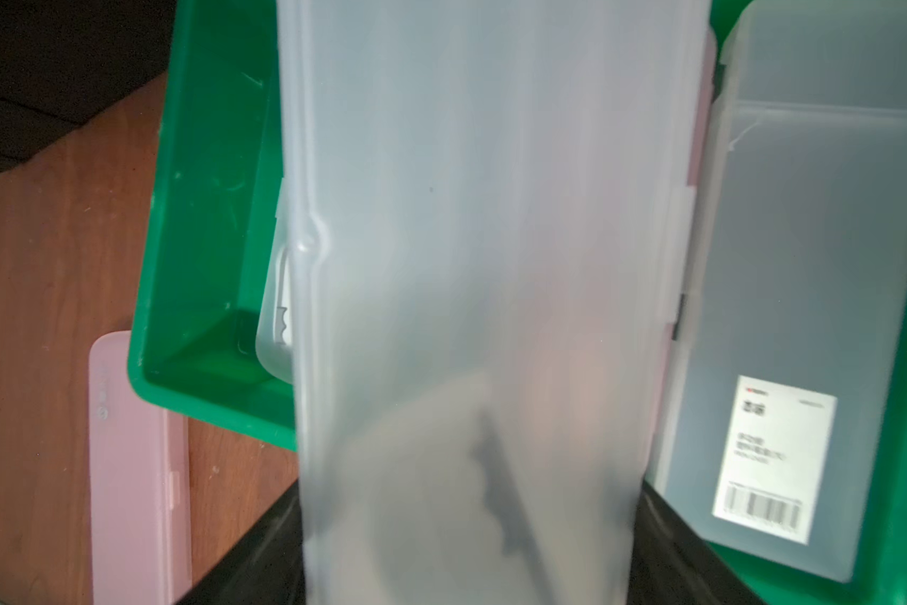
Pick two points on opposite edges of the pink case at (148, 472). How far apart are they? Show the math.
Real size ≈ 7.4 cm
Edge pixels: (90, 474), (187, 471)
Apparent size = sqrt((187 - 90)^2 + (474 - 471)^2) = 97 px
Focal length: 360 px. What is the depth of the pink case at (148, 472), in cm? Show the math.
Distance from the camera = focal length * real size / apparent size = 360 * 7.4 / 97 = 27.5 cm
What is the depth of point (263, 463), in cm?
25.4
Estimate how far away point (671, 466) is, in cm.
15.3
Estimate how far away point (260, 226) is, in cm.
25.5
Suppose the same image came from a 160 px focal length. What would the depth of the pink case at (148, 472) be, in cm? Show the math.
Distance from the camera = focal length * real size / apparent size = 160 * 7.4 / 97 = 12.2 cm
